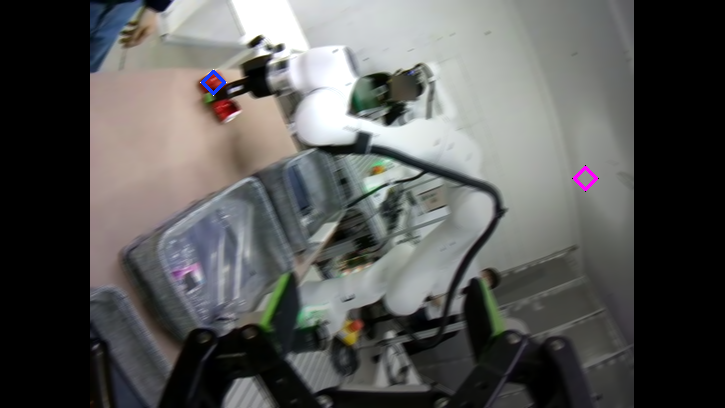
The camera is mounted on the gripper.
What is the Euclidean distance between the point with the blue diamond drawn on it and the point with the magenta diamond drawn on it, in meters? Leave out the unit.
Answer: 3.12
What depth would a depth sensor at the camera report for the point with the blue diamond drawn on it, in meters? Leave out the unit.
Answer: 0.61
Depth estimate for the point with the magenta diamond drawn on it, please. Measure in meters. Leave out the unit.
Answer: 2.45
